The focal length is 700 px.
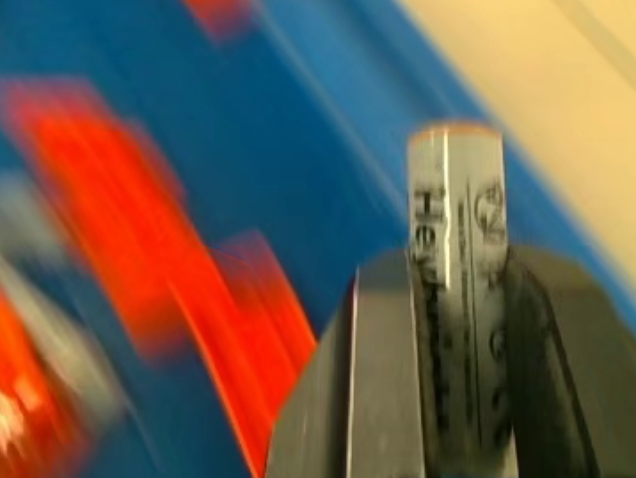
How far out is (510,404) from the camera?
0.08 m

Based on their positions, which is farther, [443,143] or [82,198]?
[82,198]

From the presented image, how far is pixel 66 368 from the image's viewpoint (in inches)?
7.08

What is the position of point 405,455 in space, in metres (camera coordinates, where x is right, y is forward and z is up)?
(0.008, 0.060, -0.018)

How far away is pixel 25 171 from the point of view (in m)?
0.20

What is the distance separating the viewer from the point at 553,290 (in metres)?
0.07

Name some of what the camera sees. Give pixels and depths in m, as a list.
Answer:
- battery (457, 306): 0.087 m

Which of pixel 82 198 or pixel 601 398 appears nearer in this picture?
pixel 601 398

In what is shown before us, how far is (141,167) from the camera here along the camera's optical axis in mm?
199

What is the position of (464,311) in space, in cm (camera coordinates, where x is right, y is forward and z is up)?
(1.8, 8.7, -0.9)

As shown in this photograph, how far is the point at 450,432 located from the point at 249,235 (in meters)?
0.11

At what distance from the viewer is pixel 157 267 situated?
0.19 meters

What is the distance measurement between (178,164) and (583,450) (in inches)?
6.21

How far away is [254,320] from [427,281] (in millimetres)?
99

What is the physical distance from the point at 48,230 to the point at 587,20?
0.638ft

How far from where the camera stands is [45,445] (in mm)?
174

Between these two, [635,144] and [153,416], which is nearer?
[153,416]

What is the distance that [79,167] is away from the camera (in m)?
0.20
